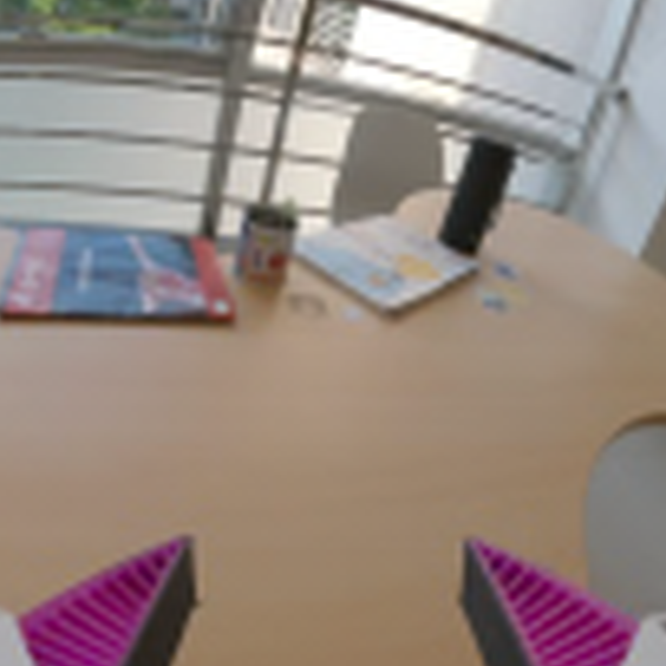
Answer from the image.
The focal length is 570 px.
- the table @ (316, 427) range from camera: 55 cm
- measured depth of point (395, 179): 172 cm
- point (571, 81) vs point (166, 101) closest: point (166, 101)
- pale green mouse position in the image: not found
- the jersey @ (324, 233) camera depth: no jersey in this image
